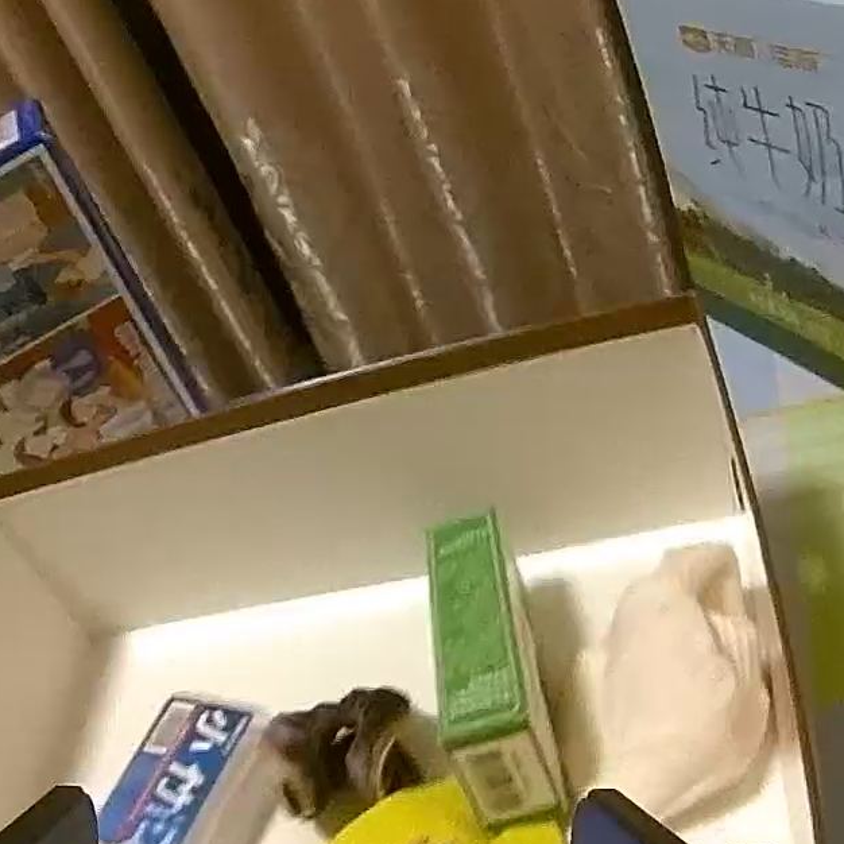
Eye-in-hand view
- When the blue tissue pack and the dark scrunchie are slid together sideways, which edge of the blue tissue pack makes contact, left or right?
- Right
- Left or right: which direction should I push the blue tissue pack to close its gap with the photo's centre line?
- Right
